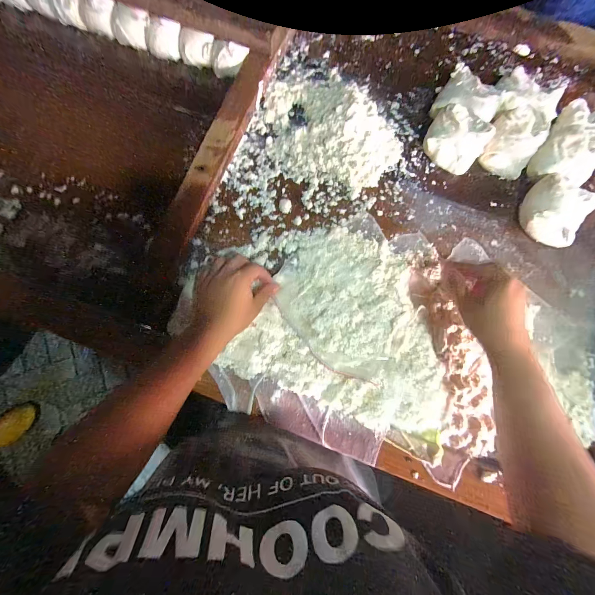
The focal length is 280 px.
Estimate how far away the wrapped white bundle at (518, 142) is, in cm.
41.8
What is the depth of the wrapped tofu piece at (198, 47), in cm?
45.0
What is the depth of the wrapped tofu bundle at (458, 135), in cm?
42.0
